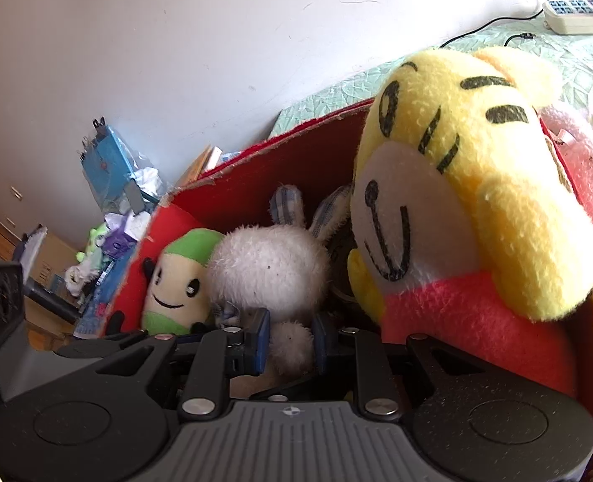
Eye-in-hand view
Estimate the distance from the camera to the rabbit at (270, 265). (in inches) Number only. 6.3
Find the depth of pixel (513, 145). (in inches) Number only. 2.6
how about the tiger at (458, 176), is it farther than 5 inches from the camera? No
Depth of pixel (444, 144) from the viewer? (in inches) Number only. 3.0
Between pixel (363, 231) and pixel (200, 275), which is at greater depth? pixel (200, 275)
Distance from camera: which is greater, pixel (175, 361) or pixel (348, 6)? pixel (348, 6)
